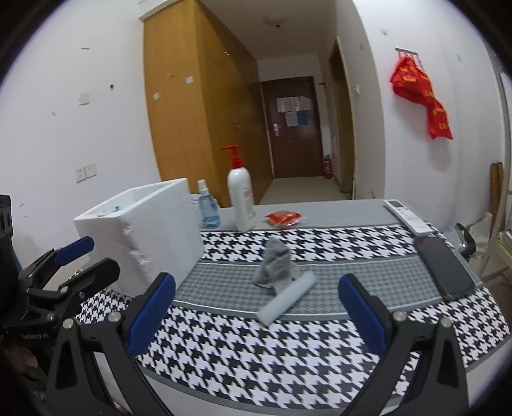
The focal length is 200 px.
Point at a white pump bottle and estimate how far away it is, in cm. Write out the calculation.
Position in the image: (242, 200)
Edges: (233, 145), (246, 231)
Apparent size = sqrt((246 - 233)**2 + (231 - 145)**2) = 87 px
Real size ~ 20.0 cm
Distance = focal length * real size / apparent size = 200 * 20.0 / 87 = 46.0 cm
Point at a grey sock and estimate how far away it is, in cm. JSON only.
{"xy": [282, 272], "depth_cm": 26.4}
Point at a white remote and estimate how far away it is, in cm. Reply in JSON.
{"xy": [406, 216], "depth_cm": 36.5}
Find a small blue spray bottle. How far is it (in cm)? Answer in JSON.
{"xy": [208, 209], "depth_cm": 50.2}
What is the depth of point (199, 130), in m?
1.40
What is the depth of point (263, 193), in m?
3.14
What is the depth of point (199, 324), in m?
0.23
